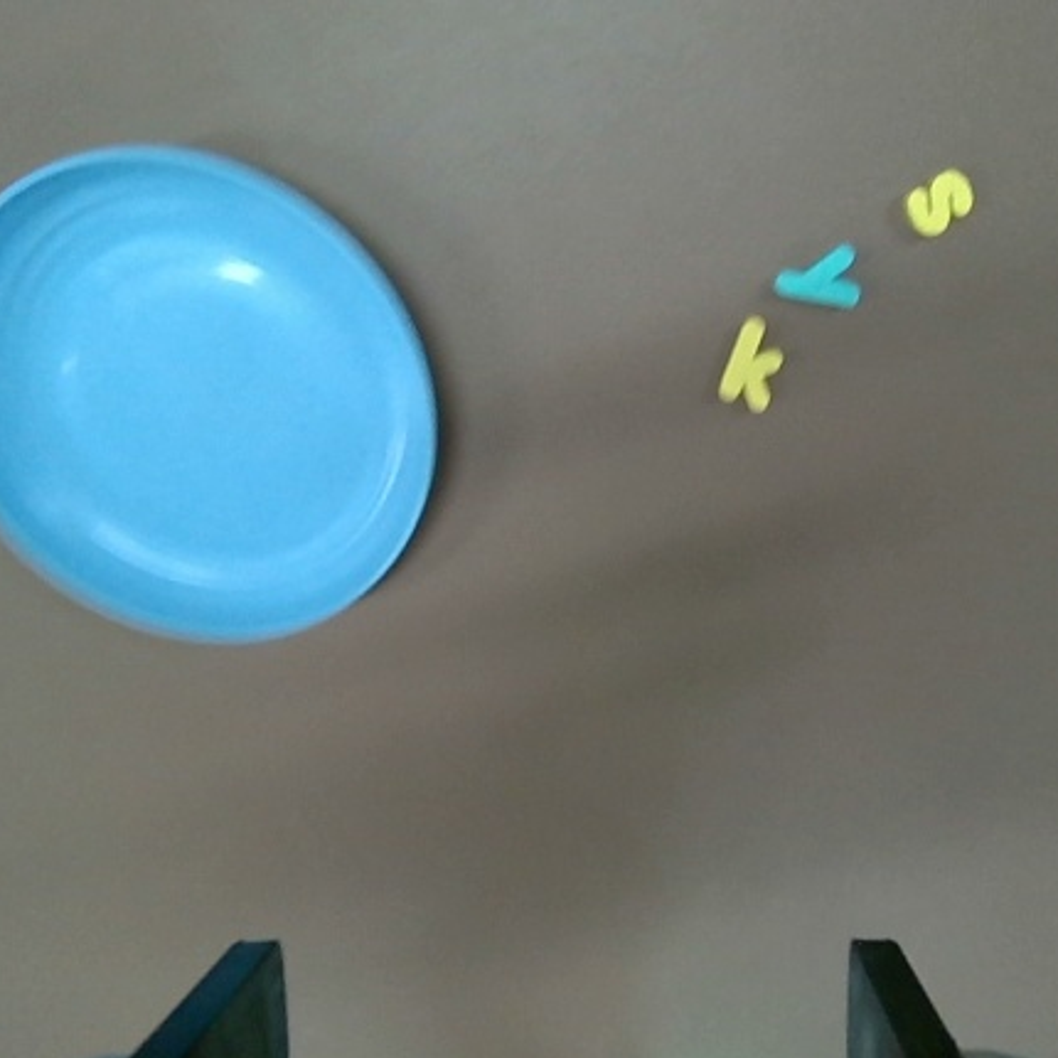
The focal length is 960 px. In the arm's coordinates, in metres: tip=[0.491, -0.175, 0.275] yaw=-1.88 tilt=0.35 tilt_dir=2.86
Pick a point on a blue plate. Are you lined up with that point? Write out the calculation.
Blue plate: pixel (183, 380)
Spot straight below the gripper: (596, 471)
Error right in the picture ≈ -0.171 m
Error up in the picture ≈ 0.046 m
Picture right, in the arm's axes = (cos(yaw), sin(yaw)) = (cos(-1.88), sin(-1.88)) = (-0.304, -0.953)
Picture up, in the arm's axes = (-sin(yaw), cos(yaw)) = (0.953, -0.304)
Move = error right × picture right + error up × picture up = -0.171 × (-0.304, -0.953) + 0.046 × (0.953, -0.304) = (0.096, 0.149) m
New position = tip + move = (0.491, -0.175) + (0.096, 0.149) = (0.587, -0.026) m
Length of the move = √(0.096² + 0.149²) = 0.177 m
Lined up (within 0.02 m)? 0.177 ≥ 0.02, so no
